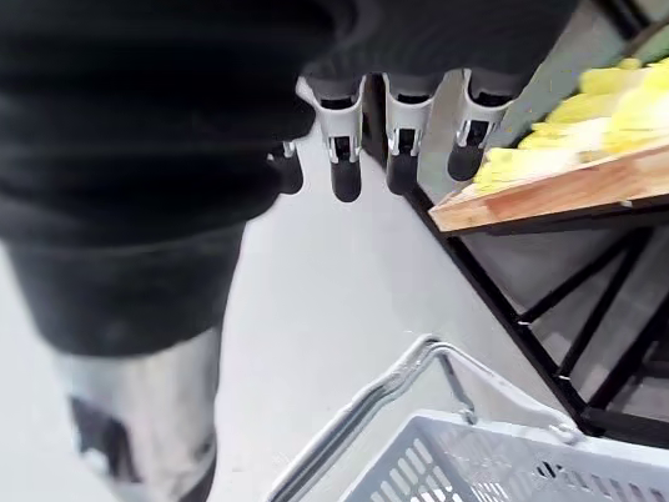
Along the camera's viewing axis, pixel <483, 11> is 6.4 cm out.
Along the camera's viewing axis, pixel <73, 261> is 5.5 cm out.
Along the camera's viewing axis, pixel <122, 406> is 6.9 cm out.
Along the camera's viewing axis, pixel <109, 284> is 5.8 cm out.
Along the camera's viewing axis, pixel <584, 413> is 94.9 cm out.
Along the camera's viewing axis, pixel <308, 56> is 5.7 cm out.
